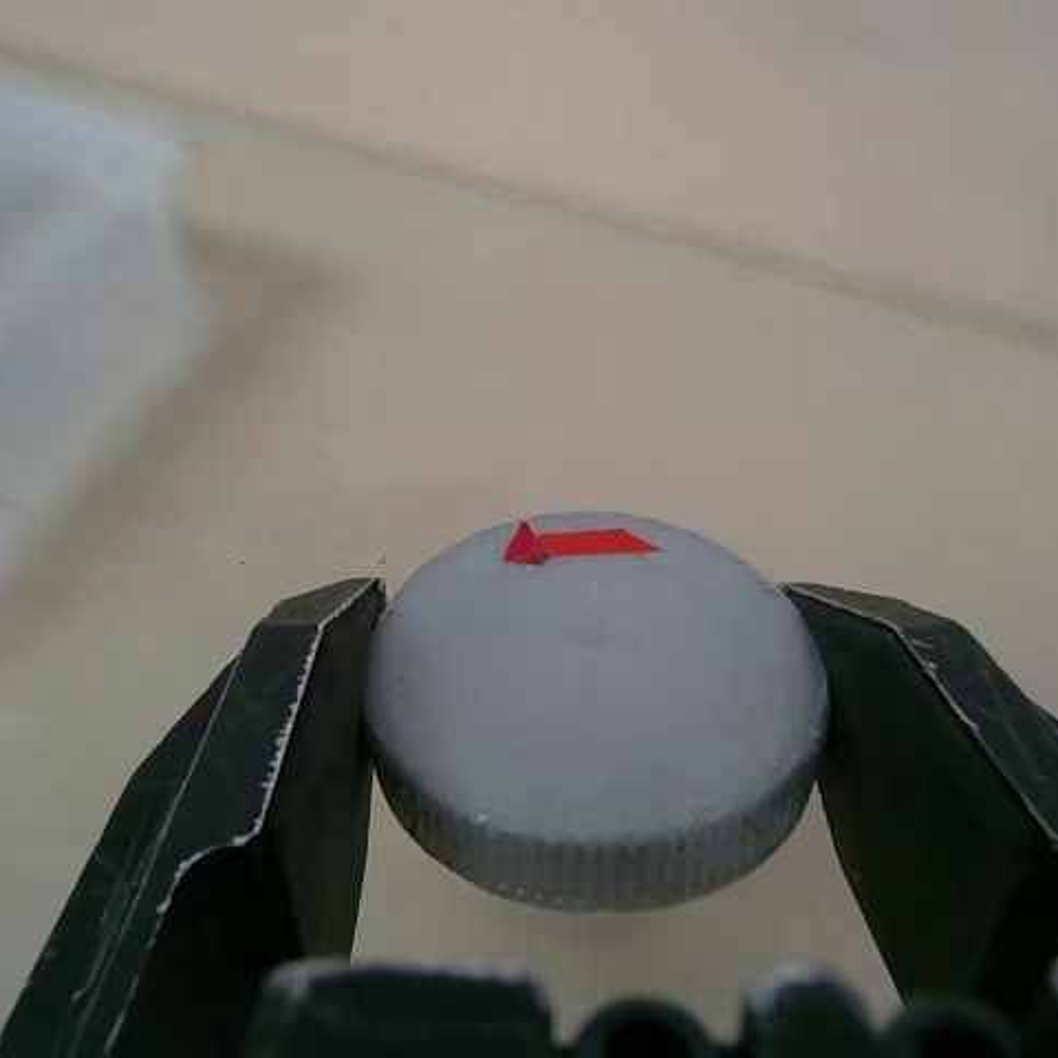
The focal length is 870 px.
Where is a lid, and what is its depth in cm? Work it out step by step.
Location: (594, 715)
Edges: (366, 713), (827, 713)
Span in the image = 827 − 366 = 461 px
True span ≈ 4.4 cm
Distance = focal length × true span / span in the image = 870 × 4.4 / 461 = 8.3 cm
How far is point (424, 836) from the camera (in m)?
0.077
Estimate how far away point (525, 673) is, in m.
0.083
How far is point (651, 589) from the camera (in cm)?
9.3
